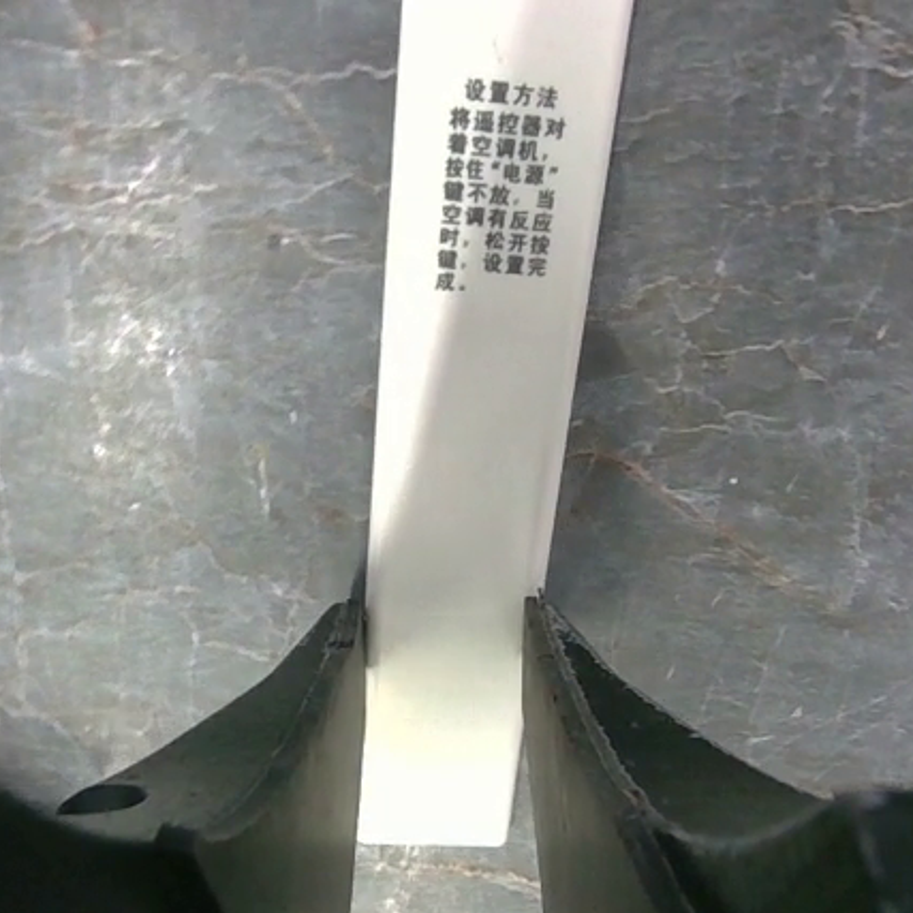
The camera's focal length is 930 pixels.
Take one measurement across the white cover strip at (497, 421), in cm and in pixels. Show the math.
Actual span ~ 2.8 cm
Edge pixels: (378, 411), (568, 427)
Apparent span = sqrt((568 - 378)**2 + (427 - 411)**2) = 191 px
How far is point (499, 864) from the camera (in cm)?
17.8
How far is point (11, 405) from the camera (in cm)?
14.1
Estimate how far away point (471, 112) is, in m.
0.121
